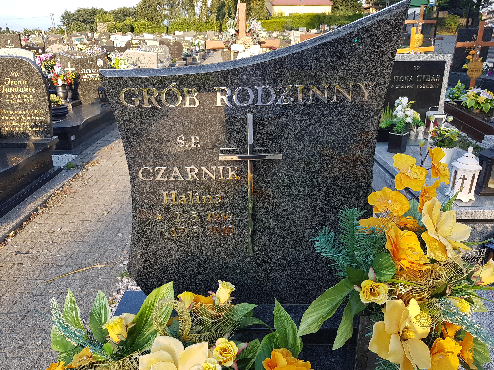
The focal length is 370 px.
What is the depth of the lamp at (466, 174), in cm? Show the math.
Opposite edges: (471, 147), (459, 199)
Physical size ≈ 30.3 cm
Apparent size = √((471 - 459)² + (199 - 147)²) = 53 px
Depth = focal length × physical size / apparent size = 370 × 30.3 / 53 = 211.5 cm
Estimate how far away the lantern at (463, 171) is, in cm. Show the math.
Opposite edges: (471, 146), (458, 199)
Physical size ≈ 30.5 cm
Apparent size = √((471 - 458)² + (199 - 146)²) = 55 px
Depth = focal length × physical size / apparent size = 370 × 30.5 / 55 = 205.2 cm
